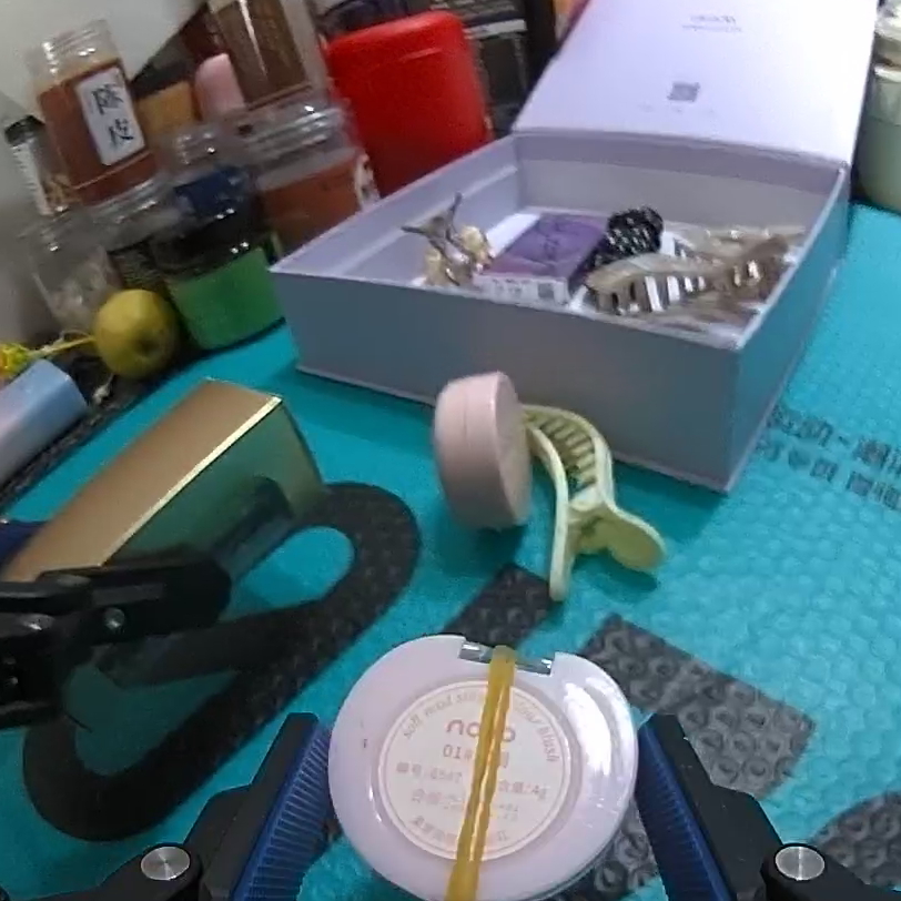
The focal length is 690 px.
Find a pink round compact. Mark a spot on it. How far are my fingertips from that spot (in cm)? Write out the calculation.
Where the fingertips would meet: at (488, 735), depth: about 12.9 cm
Pink round compact: at (482, 437), depth: about 19.9 cm
Forward = object depth - fingertip depth = 19.9 - 12.9 = 7.0 cm
Right of the fingertips: about -0.1 cm
Down from the fingertips: about -6.8 cm
Total distance = sqrt(forward^2 + right^2 + down^2) = sqrt(7.0^2 + (-0.1)^2 + (-6.8)^2) = 9.8 cm
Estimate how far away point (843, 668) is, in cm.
17.6
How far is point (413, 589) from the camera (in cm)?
22.5
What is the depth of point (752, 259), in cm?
25.9
